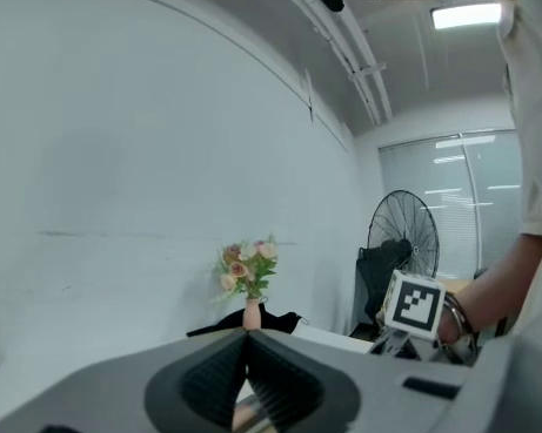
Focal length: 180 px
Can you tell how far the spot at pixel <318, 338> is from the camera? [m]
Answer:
roughly 0.484 m
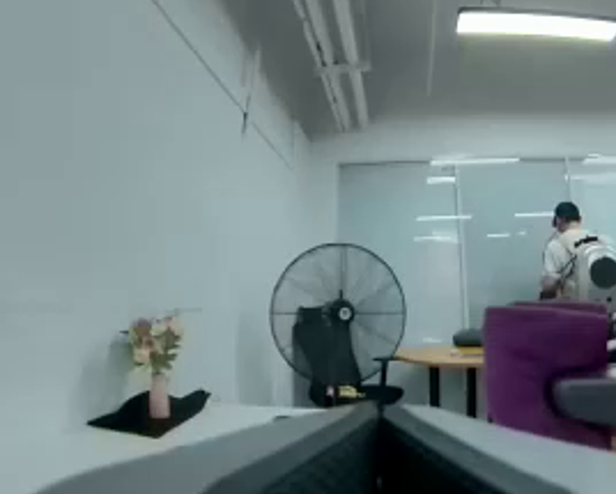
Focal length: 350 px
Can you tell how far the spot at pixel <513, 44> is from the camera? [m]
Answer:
roughly 2.719 m
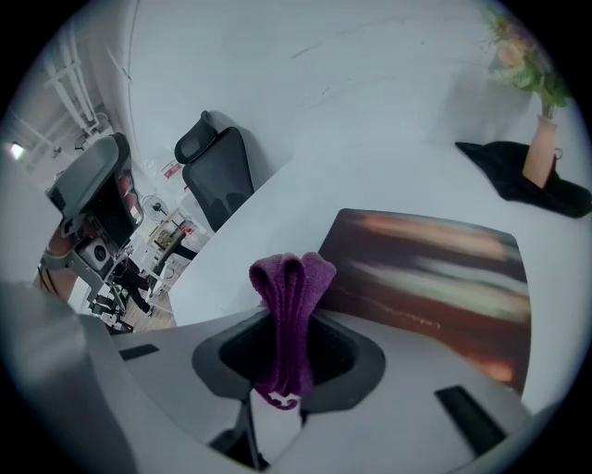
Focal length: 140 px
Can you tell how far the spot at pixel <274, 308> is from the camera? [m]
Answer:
roughly 0.093 m
